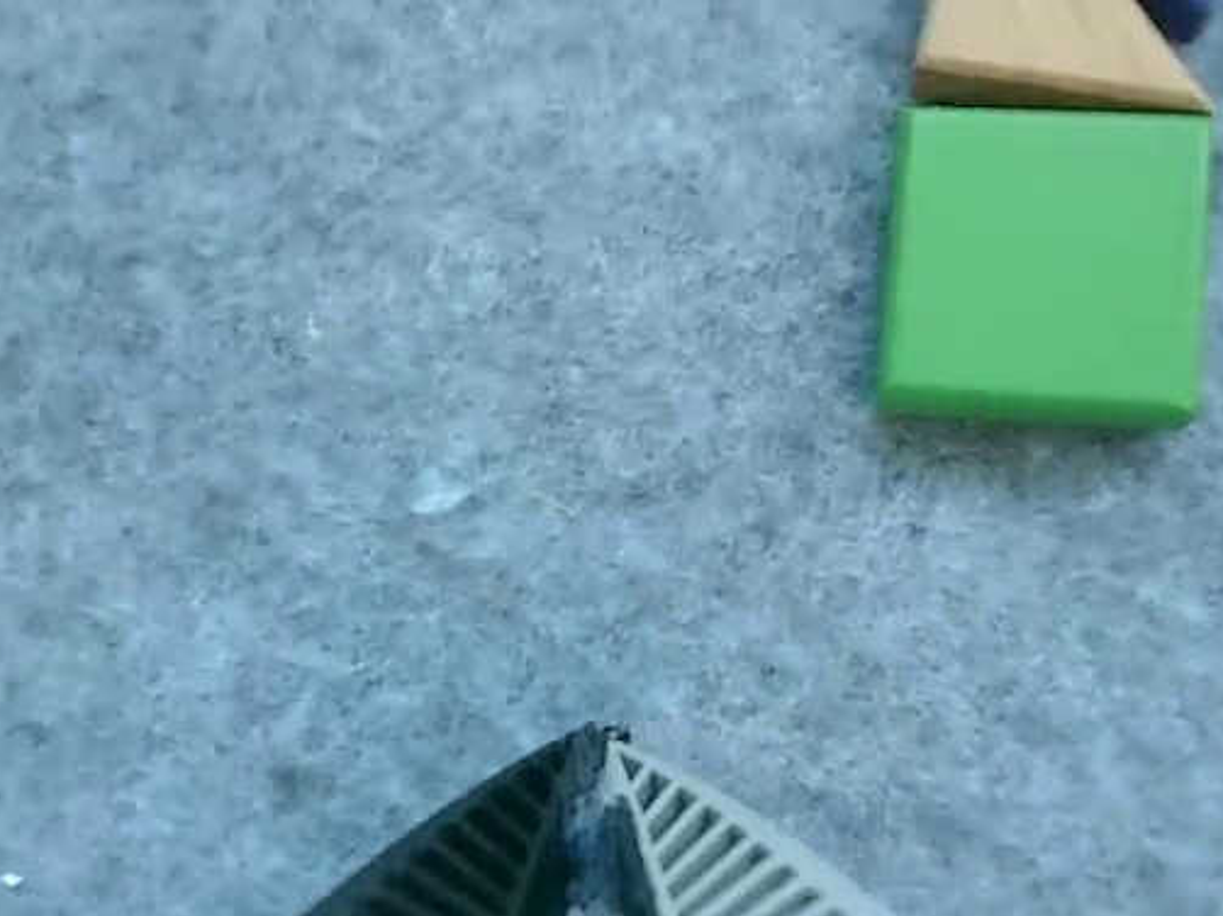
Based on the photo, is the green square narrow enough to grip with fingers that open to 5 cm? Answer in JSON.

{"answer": true}

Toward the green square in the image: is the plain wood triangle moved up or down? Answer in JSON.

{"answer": "down"}

